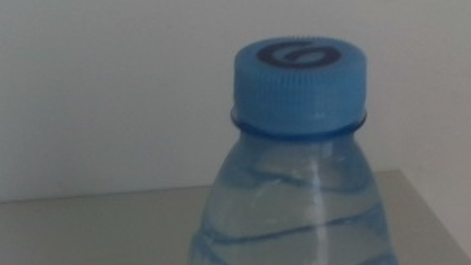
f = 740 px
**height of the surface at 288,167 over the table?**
147 mm

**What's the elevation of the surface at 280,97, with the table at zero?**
164 mm

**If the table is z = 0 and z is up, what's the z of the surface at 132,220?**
0 mm

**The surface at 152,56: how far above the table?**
88 mm

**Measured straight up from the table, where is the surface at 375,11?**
110 mm

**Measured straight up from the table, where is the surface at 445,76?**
69 mm

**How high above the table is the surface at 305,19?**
107 mm

